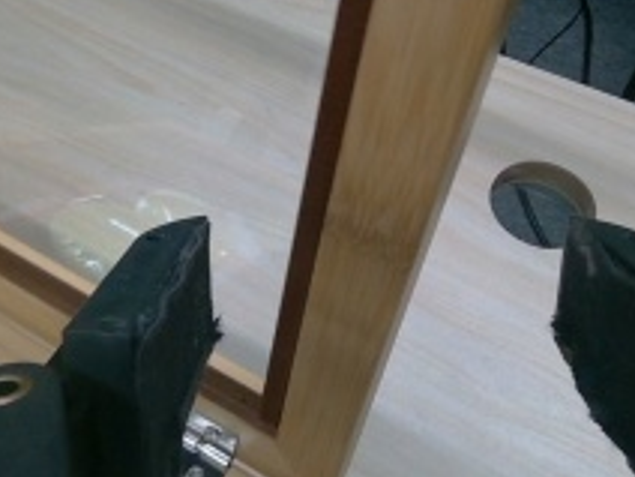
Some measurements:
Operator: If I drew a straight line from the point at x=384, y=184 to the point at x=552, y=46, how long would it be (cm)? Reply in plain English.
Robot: In the real scene, the point at x=384, y=184 and the point at x=552, y=46 are separated by 129.0 cm, point to point.
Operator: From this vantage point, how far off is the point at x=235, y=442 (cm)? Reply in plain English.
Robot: Looking through the camera, the point at x=235, y=442 is about 17.4 cm away.
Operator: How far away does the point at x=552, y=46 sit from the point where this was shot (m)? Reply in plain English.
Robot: The point at x=552, y=46 sits 1.260 m from the camera.
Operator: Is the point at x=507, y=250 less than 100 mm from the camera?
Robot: No
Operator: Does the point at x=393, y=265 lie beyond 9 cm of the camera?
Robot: Yes
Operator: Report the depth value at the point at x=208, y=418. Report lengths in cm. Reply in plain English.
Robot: Along the camera's viewing axis, the point at x=208, y=418 is 17.5 cm out.
